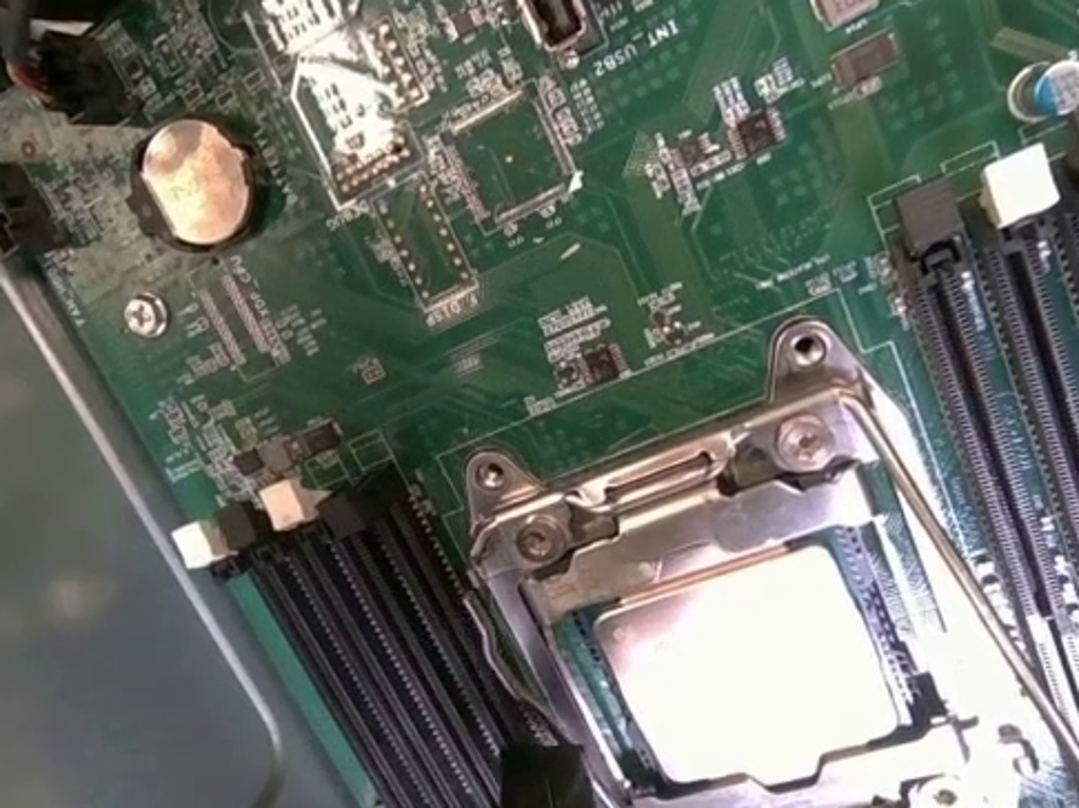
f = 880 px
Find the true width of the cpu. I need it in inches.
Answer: 1.7
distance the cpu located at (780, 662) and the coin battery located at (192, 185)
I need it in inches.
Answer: 5.0
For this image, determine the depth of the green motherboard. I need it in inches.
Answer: 5.7
